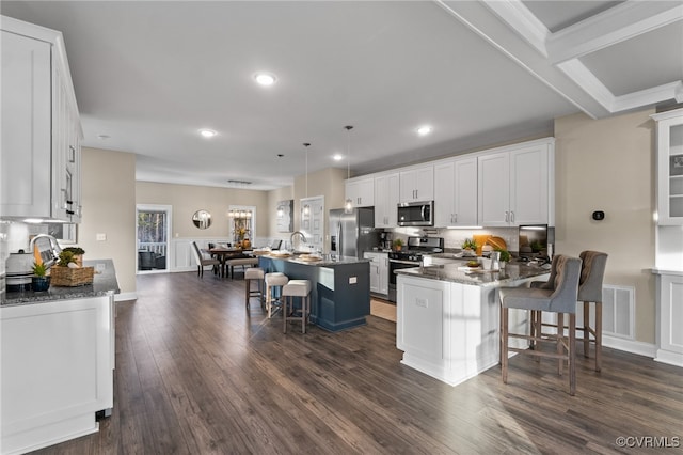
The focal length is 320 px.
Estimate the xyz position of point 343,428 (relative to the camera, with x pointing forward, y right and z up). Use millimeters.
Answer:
(2113, 11, -1345)

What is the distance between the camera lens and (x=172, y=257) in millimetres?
9656

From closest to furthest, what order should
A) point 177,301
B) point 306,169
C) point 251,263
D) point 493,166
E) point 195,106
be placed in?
point 195,106 → point 493,166 → point 177,301 → point 306,169 → point 251,263

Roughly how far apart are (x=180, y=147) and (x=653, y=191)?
21.2 feet

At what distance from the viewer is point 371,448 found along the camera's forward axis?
6.31 feet

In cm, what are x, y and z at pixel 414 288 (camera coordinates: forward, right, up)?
(307, 71, -60)

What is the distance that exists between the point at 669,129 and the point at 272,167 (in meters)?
6.22

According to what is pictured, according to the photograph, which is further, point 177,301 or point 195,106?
point 177,301

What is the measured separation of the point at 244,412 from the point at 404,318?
166cm

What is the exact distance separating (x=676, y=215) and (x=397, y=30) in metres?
3.35

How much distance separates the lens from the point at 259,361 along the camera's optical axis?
3164 millimetres

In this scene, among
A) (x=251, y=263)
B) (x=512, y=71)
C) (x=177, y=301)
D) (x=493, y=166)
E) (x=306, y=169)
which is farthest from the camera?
(x=251, y=263)

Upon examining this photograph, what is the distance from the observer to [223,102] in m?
3.46

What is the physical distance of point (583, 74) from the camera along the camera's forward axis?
2871 mm

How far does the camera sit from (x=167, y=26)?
2178 millimetres

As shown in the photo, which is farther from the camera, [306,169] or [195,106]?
[306,169]

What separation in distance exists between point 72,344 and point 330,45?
2723mm

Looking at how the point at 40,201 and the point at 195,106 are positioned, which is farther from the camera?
the point at 195,106

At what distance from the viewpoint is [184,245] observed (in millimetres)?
9898

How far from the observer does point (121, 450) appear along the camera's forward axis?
192 cm

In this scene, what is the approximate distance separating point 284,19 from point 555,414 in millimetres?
3337

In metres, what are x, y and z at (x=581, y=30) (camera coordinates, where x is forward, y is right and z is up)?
(2.23, 1.69, 1.39)

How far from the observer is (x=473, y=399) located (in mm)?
2475
